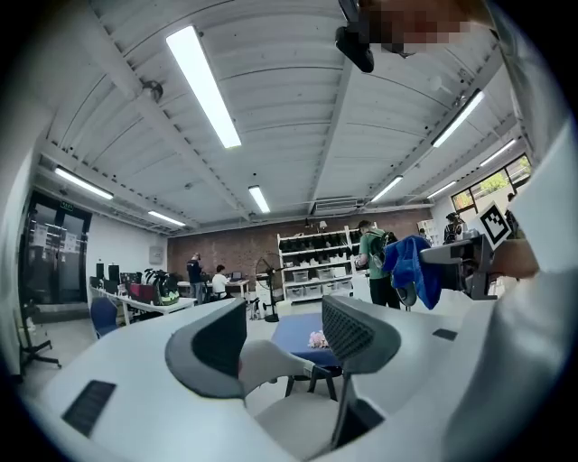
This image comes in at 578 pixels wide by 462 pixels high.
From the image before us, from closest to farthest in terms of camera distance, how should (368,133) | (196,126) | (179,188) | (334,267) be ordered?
(196,126) → (368,133) → (179,188) → (334,267)

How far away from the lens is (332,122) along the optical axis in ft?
4.796

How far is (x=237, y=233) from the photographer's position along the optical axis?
463.5 cm

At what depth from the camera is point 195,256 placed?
3636 millimetres

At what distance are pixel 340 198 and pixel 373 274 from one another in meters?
2.957

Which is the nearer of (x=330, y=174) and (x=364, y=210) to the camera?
(x=330, y=174)

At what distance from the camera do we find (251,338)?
6.288 feet

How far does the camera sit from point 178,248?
14.940 feet

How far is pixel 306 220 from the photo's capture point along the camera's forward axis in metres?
4.082

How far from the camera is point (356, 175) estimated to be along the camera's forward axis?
286.8 cm

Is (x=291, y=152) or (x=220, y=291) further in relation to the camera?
(x=220, y=291)

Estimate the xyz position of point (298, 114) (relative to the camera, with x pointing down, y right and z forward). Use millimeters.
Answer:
(-1478, 158, 1383)

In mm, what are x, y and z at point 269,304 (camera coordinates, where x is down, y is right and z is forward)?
(2038, -456, 3533)

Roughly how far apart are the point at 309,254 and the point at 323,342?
3163 millimetres

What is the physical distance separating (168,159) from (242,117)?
141.3 cm

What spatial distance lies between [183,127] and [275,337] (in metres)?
2.505

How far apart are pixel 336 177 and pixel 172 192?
3801 mm

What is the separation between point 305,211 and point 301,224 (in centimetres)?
47.6

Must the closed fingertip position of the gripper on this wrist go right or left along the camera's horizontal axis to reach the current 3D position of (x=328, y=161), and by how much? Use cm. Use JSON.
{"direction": "right", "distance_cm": 71.0}

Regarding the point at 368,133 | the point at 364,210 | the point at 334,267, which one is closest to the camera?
the point at 368,133

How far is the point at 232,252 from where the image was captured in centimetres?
448.6

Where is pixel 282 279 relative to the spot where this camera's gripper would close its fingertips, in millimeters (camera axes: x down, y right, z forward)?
(1337, -115, 3752)

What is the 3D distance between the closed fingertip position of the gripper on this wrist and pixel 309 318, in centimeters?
135.0

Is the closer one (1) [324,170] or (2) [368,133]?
(2) [368,133]

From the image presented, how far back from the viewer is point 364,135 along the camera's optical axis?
1.732m

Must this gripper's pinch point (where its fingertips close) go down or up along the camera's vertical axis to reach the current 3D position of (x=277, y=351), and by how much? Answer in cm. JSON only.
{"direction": "down", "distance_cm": 64.5}

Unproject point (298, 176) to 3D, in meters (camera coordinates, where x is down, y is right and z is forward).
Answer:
(-1.191, 0.268, 2.774)
